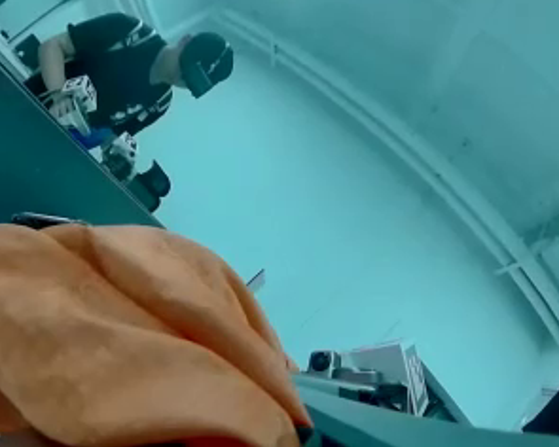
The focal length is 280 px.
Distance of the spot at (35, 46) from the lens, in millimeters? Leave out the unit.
1822

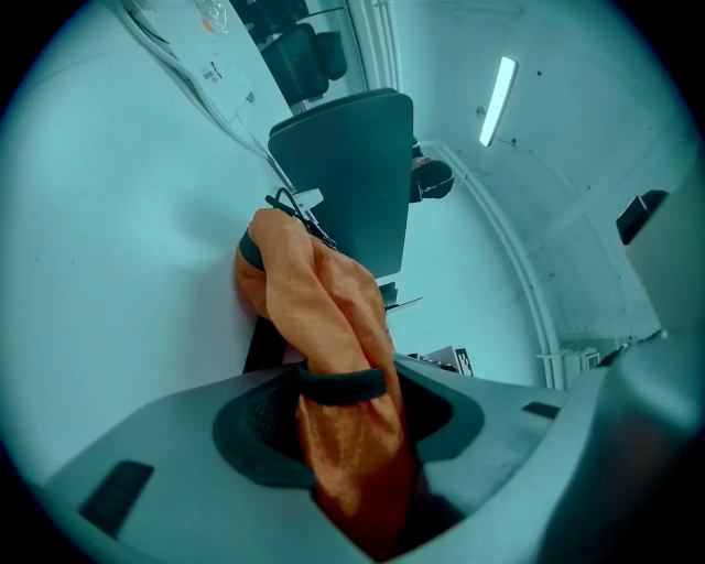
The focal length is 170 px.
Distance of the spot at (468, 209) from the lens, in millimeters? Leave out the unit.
2173

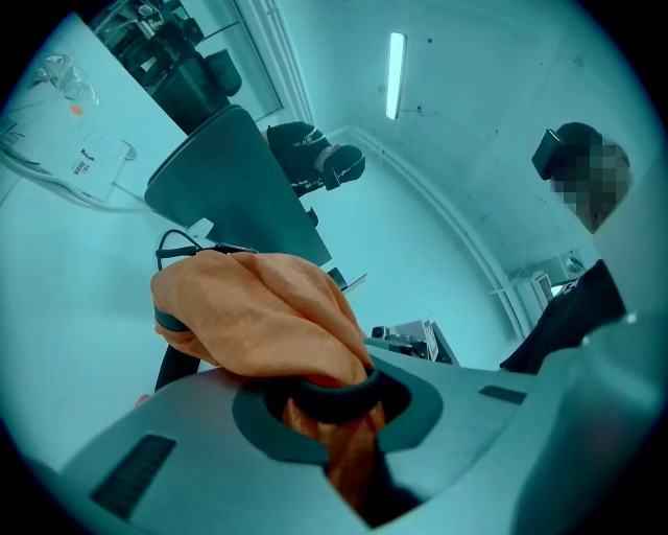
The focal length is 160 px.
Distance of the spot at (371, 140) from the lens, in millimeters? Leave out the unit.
2355

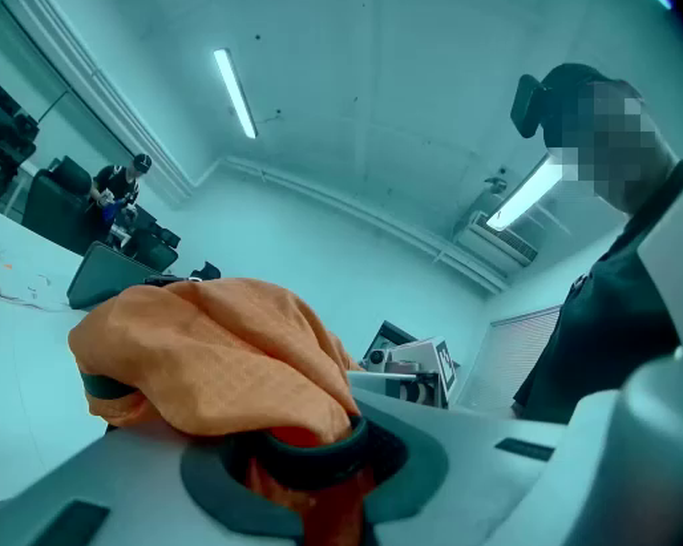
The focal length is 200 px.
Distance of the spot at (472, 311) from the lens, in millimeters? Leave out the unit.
2479

